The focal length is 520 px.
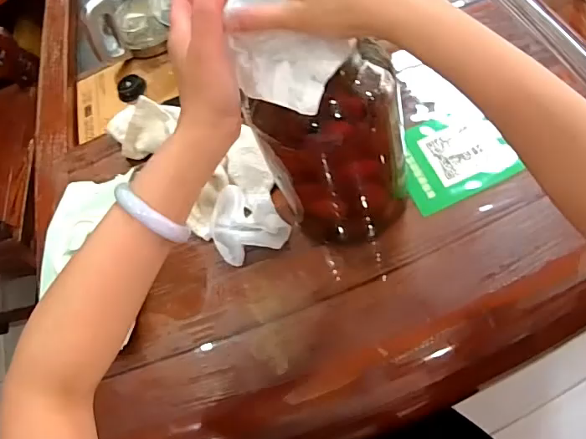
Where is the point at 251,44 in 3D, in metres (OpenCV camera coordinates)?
(-0.029, -0.125, 0.353)

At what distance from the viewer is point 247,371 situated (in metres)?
0.522

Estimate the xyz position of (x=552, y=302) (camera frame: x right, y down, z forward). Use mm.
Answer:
(266, 90, 475)

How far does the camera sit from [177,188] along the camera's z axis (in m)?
0.334

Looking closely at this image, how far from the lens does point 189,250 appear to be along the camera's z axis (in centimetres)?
60.4

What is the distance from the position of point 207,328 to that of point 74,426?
10.60 inches

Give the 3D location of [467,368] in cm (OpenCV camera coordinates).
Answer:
(18.2, 15.6, 49.8)

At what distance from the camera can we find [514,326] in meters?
0.482

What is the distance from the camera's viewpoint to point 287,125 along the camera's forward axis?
441 mm

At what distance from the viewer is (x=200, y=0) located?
0.307 m

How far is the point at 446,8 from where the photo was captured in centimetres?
28.2

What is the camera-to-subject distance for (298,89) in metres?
0.346

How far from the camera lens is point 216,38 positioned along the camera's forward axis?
1.023 ft
